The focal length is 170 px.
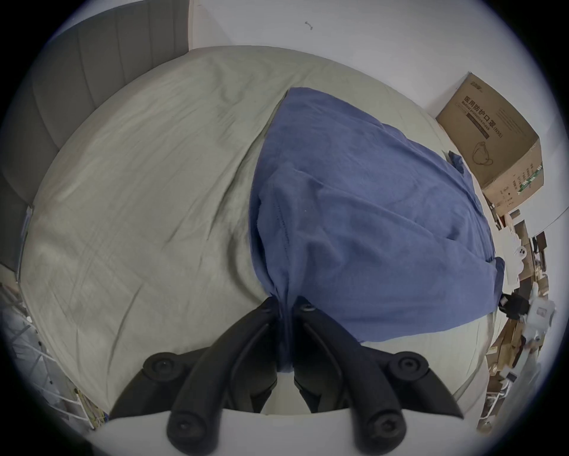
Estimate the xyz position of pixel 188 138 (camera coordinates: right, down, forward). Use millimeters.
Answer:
(-108, -101, 151)

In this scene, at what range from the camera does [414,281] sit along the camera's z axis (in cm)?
14.7

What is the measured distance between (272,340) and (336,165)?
175mm

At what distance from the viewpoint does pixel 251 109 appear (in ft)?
0.618

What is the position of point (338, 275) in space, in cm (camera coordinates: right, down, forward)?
(4.5, 3.9, 13.3)

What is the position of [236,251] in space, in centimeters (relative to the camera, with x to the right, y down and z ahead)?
(-3.5, 1.6, 11.8)

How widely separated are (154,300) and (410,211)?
0.916 feet

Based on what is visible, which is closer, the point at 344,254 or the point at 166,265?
the point at 166,265

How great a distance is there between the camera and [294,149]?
0.171m

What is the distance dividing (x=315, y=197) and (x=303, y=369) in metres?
0.133

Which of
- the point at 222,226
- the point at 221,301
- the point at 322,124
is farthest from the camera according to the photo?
the point at 322,124

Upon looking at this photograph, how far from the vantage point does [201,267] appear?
10.8cm

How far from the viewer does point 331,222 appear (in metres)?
0.146

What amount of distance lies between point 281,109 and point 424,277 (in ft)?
0.941

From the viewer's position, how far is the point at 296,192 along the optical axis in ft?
0.453

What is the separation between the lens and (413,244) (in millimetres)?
160

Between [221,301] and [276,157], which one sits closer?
[221,301]

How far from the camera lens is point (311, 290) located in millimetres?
127

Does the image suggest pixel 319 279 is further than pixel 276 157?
No

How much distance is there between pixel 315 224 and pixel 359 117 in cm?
22.7

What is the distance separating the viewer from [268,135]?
172mm

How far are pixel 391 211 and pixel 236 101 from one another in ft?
0.838

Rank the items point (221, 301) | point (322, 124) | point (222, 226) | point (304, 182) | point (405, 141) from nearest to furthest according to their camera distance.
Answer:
point (221, 301) < point (222, 226) < point (304, 182) < point (322, 124) < point (405, 141)
